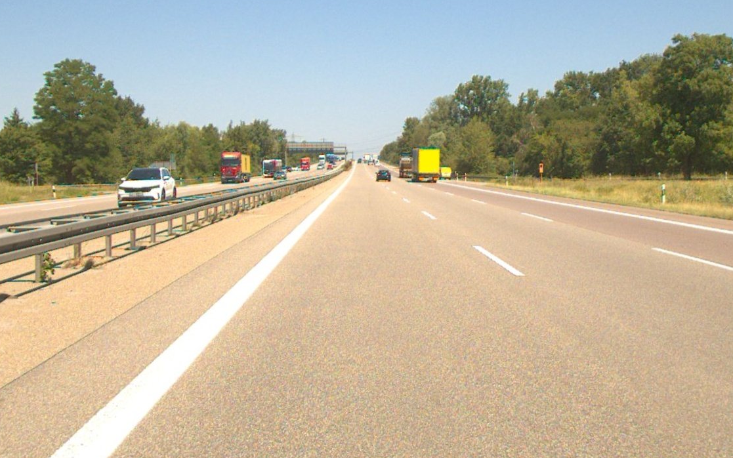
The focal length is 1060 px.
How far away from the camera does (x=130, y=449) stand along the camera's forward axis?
5.85m

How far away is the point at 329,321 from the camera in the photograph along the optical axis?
10.7 metres

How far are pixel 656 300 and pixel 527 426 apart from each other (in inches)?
265

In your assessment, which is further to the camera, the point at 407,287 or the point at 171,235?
the point at 171,235

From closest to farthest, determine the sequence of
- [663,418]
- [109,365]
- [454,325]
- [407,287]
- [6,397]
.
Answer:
[663,418], [6,397], [109,365], [454,325], [407,287]

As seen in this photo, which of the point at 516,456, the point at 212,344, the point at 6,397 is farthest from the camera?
the point at 212,344

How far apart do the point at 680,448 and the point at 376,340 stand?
13.0ft

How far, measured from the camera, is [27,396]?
7.15 meters

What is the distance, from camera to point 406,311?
37.8 feet

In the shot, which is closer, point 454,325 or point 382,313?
point 454,325

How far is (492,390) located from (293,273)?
8.34 m

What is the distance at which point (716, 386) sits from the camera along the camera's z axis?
7.67 m

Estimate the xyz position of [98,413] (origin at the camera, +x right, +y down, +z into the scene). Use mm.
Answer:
(-1650, 1082, 6659)

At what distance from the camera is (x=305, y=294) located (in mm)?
12936

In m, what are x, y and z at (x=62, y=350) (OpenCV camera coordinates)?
(-2.54, 0.96, 8.97)

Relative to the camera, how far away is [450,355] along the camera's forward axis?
28.7ft

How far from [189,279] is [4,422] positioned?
323 inches

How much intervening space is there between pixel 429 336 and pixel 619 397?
2.83 metres

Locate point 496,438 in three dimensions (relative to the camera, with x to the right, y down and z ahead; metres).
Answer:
(0.74, 1.13, 6.07)

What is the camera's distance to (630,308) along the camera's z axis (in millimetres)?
12007

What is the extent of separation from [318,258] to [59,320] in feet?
25.9

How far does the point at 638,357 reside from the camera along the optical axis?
872 centimetres

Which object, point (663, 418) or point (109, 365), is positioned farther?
point (109, 365)
